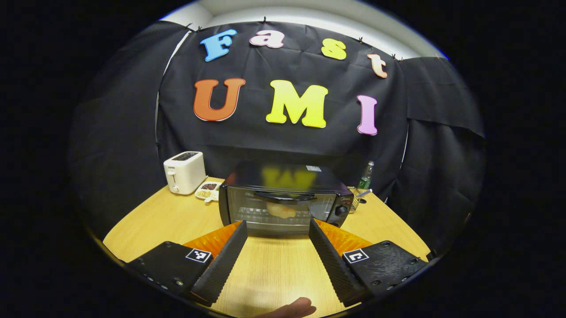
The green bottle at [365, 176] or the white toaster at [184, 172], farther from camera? the green bottle
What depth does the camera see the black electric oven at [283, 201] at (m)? 0.271m
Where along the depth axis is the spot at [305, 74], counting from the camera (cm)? 64.7cm
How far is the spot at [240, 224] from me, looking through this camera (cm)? 13.3cm
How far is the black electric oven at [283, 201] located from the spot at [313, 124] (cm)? 57.9cm
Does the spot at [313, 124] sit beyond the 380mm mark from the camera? yes
